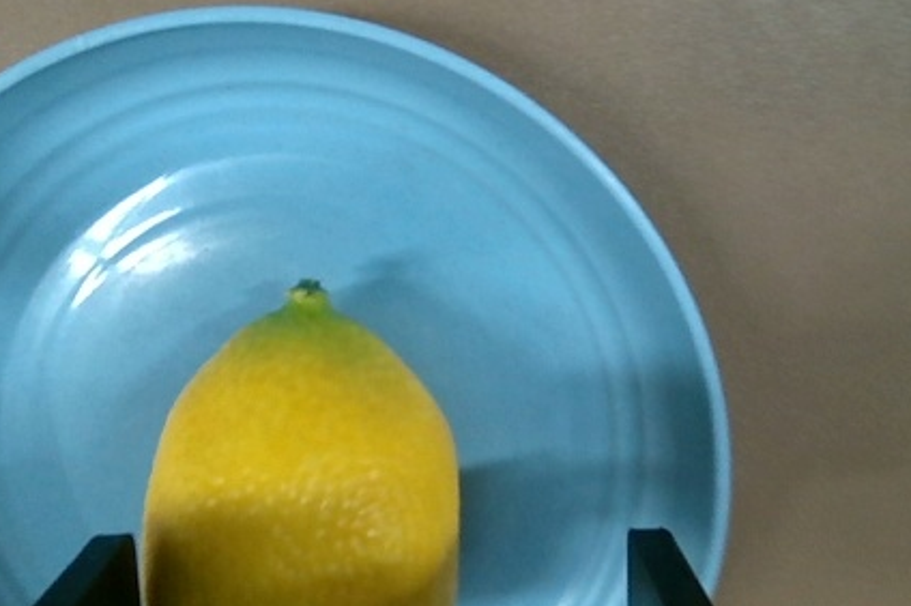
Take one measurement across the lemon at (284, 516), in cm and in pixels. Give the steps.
Actual size ≈ 5.7 cm
Edges: (145, 516), (456, 516)
Size in the image = 456 - 145 = 311 px
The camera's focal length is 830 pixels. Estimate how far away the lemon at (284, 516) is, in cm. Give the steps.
Distance from the camera = focal length × actual size / size in the image = 830 × 5.7 / 311 = 15.2 cm
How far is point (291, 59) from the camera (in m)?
0.166
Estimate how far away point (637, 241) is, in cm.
16.6
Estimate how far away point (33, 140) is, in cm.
17.2
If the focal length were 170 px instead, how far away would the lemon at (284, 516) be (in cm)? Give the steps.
Distance from the camera = focal length × actual size / size in the image = 170 × 5.7 / 311 = 3.1 cm
